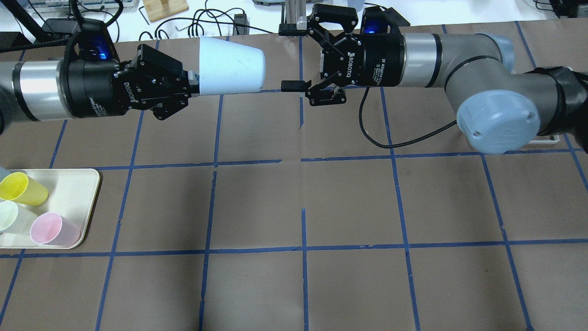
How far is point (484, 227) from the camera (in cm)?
78.4
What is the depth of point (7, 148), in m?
0.951
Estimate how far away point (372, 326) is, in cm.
70.6
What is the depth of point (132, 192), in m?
0.873
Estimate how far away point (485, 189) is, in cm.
82.6
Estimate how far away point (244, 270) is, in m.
0.772
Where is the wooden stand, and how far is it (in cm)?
(155, 10), 126.0 cm
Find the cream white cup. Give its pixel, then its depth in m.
(14, 218), 0.779 m
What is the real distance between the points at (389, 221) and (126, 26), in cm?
120.5
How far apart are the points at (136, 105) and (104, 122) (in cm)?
63.7
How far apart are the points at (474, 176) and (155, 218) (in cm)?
83.7
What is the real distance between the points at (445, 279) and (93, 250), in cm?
86.1
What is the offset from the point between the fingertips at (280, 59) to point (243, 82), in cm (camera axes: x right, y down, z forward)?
-4.8, 4.5, -4.2
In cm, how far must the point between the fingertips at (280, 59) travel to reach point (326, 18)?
9.3
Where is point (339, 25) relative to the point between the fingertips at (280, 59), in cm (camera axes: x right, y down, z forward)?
7.9, -2.6, -5.3
